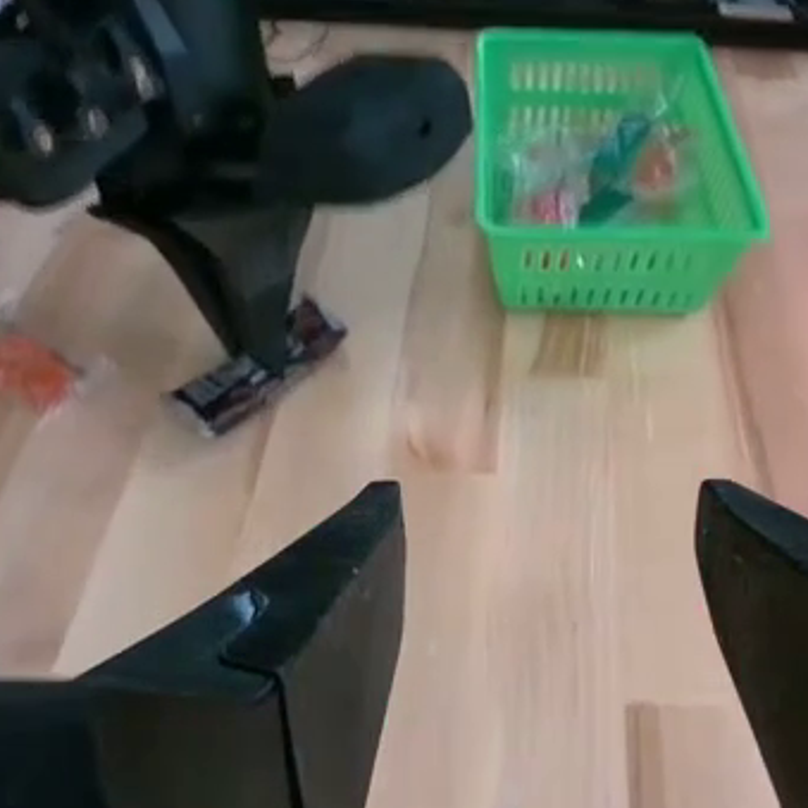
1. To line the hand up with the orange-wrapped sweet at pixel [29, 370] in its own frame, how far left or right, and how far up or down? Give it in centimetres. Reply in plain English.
The alignment correction needed for the orange-wrapped sweet at pixel [29, 370] in the gripper's frame is 19.8 cm to the left and 4.5 cm down.
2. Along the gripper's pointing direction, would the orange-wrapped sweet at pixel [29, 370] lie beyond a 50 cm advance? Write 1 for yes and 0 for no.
0
